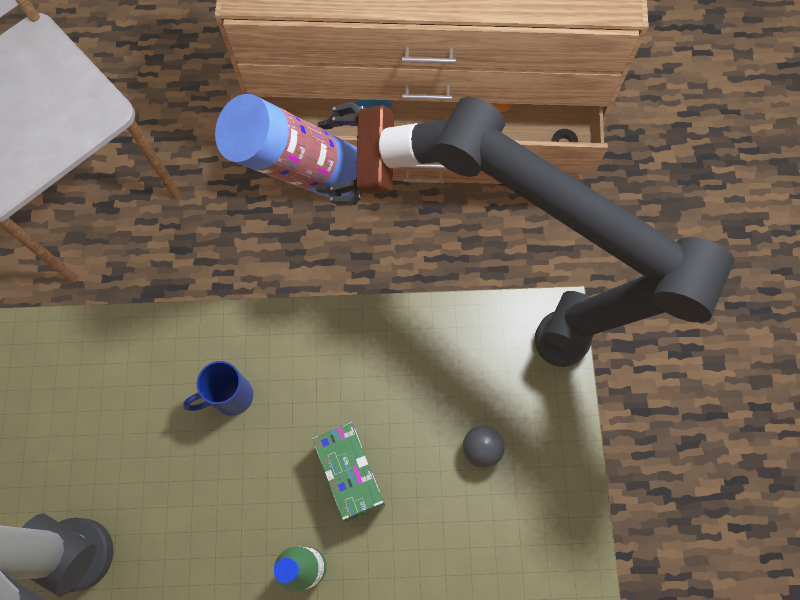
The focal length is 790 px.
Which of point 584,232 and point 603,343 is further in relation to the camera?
point 603,343

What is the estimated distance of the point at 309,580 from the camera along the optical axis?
1084 millimetres

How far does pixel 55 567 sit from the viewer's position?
3.595ft

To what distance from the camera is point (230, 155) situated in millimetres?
1007

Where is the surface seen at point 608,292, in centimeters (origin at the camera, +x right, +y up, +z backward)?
(28.6, 1.0, -108.3)

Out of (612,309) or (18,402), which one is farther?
(18,402)

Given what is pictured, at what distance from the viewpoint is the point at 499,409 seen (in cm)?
130.3

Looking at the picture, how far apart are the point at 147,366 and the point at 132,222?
1111 millimetres

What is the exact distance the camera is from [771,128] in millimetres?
2398

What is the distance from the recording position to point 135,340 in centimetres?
134.5

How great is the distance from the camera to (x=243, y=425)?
1299 mm

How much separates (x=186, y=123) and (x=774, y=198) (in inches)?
69.99

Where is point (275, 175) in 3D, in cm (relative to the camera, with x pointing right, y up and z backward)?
(-16.8, 16.8, -106.3)

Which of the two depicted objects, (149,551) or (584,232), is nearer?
(584,232)

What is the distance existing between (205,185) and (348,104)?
4.447 feet

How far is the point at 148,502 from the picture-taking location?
4.144ft

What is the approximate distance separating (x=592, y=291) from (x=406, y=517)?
1.188m

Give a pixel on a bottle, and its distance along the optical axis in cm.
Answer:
(283, 145), 101.3 cm
